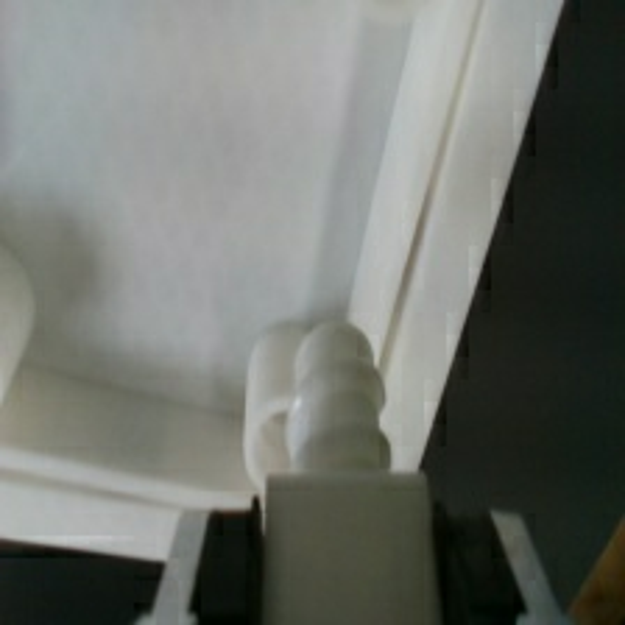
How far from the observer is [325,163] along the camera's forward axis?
0.513 feet

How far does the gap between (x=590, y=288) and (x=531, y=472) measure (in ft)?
0.219

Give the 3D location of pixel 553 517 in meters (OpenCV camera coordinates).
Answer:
(0.130, 0.065, 0.243)

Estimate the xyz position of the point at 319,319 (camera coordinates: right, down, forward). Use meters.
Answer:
(0.001, 0.003, 0.180)

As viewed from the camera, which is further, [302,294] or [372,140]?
[302,294]

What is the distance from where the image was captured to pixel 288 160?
0.509 feet

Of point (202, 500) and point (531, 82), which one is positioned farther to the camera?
point (202, 500)

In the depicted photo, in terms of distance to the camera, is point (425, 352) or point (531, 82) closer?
point (531, 82)

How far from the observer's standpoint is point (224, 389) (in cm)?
19.0

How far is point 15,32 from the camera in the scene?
0.134 metres

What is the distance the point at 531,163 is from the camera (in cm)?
16.5

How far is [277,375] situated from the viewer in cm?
16.6

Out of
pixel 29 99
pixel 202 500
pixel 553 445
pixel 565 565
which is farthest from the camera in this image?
pixel 565 565

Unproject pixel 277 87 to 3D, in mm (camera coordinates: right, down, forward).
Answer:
(-13, -41, 146)

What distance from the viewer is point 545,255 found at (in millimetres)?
180

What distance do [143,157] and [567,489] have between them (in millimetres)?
226

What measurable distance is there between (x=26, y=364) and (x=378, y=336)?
0.140 m

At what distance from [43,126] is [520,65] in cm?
14.7

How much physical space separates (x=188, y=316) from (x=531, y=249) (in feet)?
0.455

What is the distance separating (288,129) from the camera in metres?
0.151

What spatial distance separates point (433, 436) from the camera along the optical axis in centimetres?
21.3

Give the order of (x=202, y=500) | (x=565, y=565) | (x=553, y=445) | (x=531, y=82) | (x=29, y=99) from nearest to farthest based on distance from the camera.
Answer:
(x=531, y=82) → (x=29, y=99) → (x=202, y=500) → (x=553, y=445) → (x=565, y=565)

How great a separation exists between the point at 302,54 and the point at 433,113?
44 millimetres
